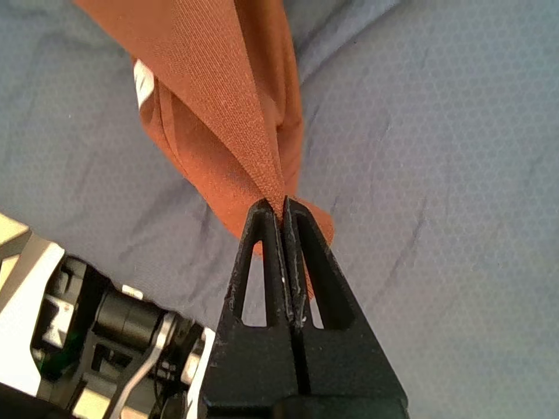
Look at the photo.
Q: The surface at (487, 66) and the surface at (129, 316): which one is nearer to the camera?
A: the surface at (487, 66)
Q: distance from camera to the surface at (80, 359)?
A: about 0.788 m
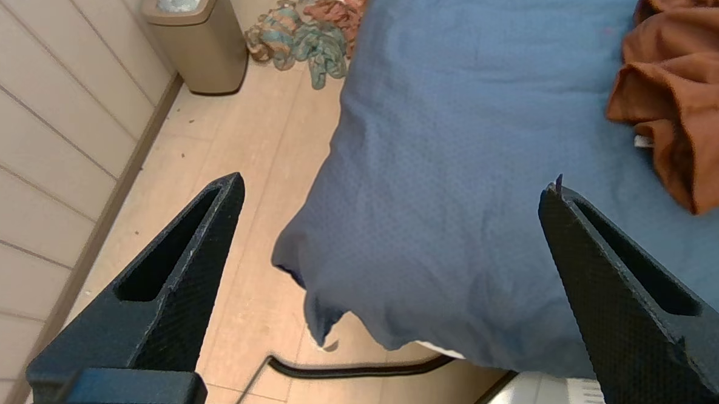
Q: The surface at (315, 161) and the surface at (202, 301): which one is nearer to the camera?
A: the surface at (202, 301)
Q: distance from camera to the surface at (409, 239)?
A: about 0.412 m
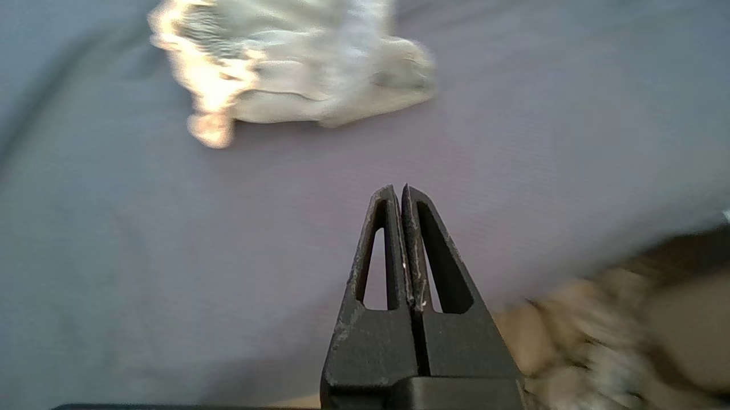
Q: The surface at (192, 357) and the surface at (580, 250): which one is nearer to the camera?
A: the surface at (192, 357)
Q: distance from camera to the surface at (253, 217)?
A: about 0.352 m
